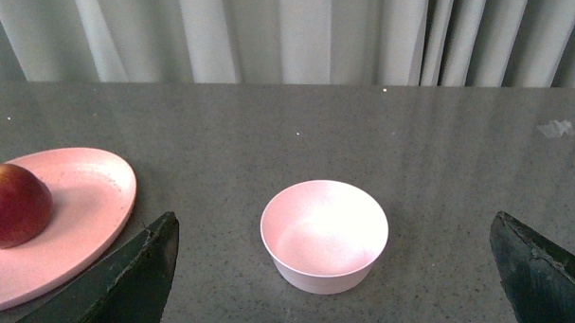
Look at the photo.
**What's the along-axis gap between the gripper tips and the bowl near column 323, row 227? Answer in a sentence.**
In the pointing direction, the distance still to close between the jaws and the bowl near column 323, row 227 is 0.236 m.

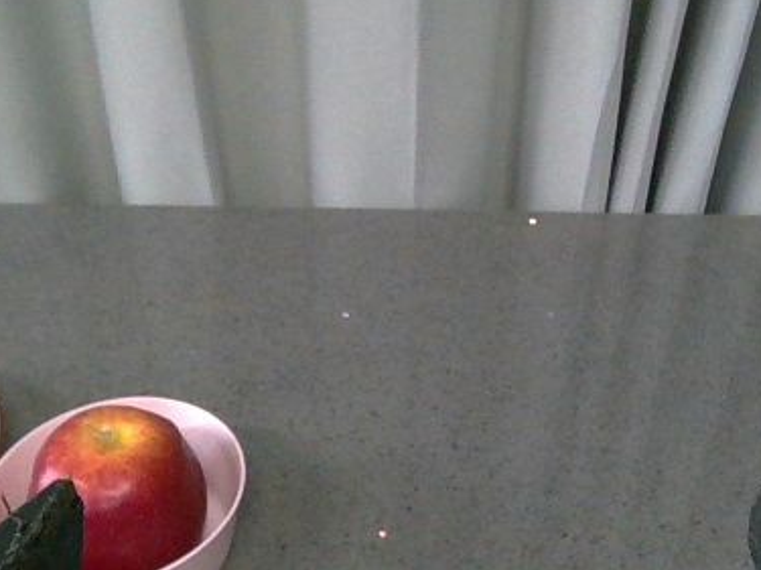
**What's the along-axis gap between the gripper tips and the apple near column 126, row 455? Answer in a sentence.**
In the pointing direction, the distance still to close between the jaws and the apple near column 126, row 455 is 0.198 m.

